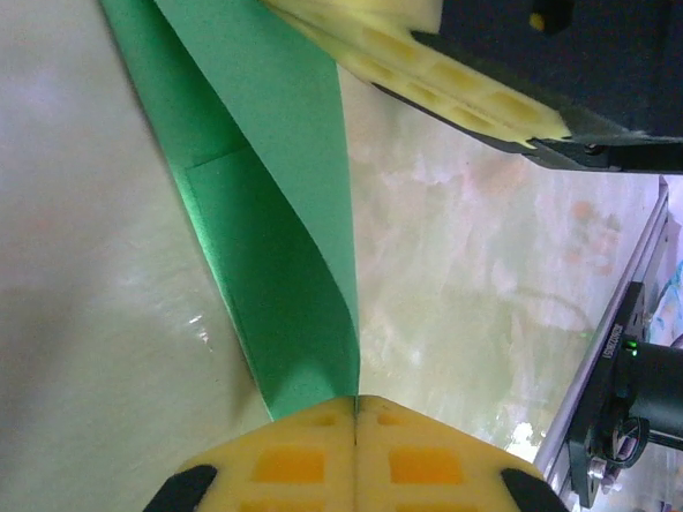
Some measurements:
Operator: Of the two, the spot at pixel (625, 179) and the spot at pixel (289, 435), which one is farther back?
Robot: spot at pixel (625, 179)
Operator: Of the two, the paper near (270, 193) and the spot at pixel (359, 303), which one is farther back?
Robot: spot at pixel (359, 303)
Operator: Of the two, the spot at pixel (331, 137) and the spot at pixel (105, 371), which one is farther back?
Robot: spot at pixel (331, 137)
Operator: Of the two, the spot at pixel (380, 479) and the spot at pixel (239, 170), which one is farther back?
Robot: spot at pixel (239, 170)
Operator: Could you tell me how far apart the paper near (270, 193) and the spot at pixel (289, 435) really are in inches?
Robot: 1.7
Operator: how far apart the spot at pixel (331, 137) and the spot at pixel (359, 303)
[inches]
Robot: 1.7
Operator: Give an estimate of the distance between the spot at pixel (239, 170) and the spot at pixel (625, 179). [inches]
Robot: 14.5
